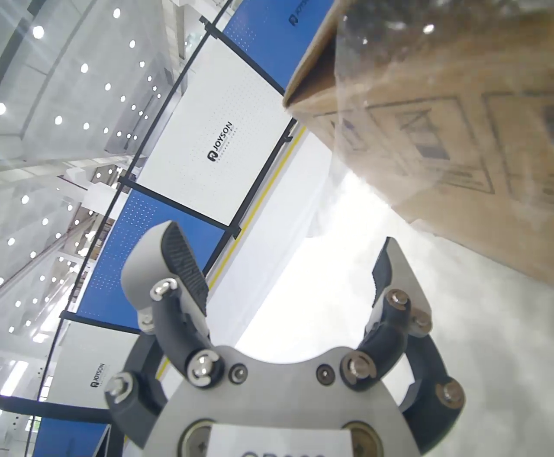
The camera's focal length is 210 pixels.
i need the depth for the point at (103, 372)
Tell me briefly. Close to 2.02 m.
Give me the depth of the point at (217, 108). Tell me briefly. I'd estimate 1.83 m.
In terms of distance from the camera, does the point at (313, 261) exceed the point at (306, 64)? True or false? True.
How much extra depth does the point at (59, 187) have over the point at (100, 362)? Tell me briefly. I'd say 1.62 m.
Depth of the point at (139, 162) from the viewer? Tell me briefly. Roughly 1.82 m.
